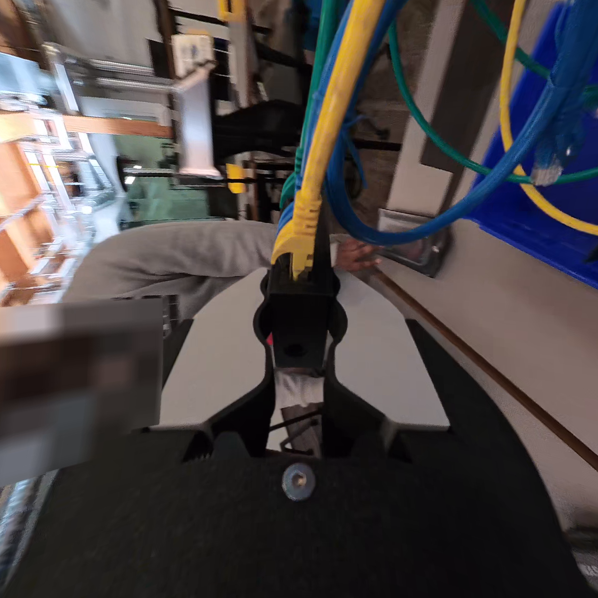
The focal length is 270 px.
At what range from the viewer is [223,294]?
0.11 meters

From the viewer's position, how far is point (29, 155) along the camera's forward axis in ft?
11.92

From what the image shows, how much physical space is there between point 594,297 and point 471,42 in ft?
1.41

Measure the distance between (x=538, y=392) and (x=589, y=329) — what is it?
4.73 inches

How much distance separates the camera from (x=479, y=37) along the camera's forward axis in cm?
40.8

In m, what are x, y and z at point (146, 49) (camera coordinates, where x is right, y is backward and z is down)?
(-2.718, -4.749, -4.446)

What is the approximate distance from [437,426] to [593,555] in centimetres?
51.4

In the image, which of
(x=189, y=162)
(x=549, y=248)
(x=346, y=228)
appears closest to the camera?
(x=346, y=228)

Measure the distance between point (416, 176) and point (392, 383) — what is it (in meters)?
0.61

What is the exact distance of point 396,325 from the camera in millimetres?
91

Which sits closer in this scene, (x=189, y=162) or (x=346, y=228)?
(x=346, y=228)

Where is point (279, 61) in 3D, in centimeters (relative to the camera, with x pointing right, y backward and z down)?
(-9.0, -122.9, -110.1)

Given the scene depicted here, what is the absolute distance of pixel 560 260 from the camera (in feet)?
0.92

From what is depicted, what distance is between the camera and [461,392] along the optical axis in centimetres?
6.9

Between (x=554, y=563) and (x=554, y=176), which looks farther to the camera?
(x=554, y=176)

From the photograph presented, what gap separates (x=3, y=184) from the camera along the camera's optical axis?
140.90 inches

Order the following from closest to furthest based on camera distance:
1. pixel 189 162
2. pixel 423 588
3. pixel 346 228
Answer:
pixel 423 588 < pixel 346 228 < pixel 189 162

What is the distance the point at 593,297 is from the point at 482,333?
6.46 inches

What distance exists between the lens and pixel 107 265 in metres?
0.58

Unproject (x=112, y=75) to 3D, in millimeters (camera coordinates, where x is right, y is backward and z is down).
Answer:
(-3335, -4806, -4010)

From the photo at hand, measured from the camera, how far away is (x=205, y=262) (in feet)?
2.12

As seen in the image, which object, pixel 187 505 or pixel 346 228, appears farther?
pixel 346 228

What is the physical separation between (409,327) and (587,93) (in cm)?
15.2
